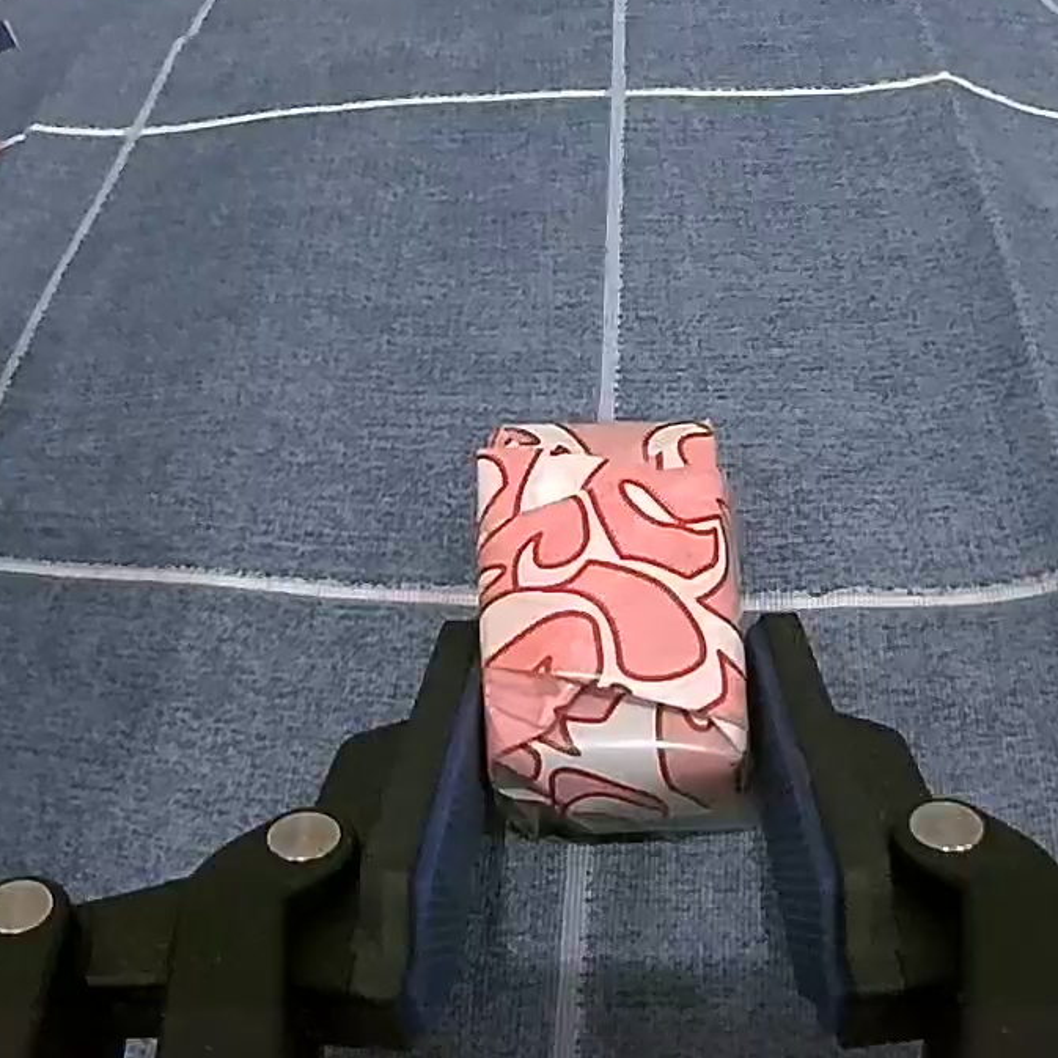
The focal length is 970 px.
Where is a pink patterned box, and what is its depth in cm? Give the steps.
Location: (610, 595)
Edges: (606, 423), (618, 836)
Size in pixels = √((618 - 606)² + (836 - 423)²) = 413 px
Physical size ≈ 5.1 cm
Depth = focal length · physical size / size in pixels = 970 · 5.1 / 413 = 12.0 cm
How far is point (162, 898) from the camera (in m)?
0.07
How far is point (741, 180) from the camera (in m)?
0.19
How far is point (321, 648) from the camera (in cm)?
13.3
